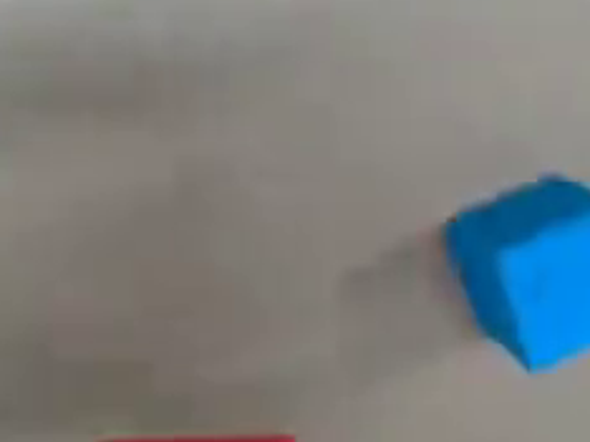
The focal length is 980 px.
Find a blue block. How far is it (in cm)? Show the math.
Pixel: (543, 258)
Edge pixels: (518, 191), (584, 347)
Span in the image = √((584 - 518)² + (347 - 191)²) = 169 px
Real span ≈ 4.5 cm
Depth = focal length · real span / span in the image = 980 · 4.5 / 169 = 26.1 cm
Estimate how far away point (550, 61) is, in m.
0.264
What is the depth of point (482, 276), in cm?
25.4
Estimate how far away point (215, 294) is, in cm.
26.1
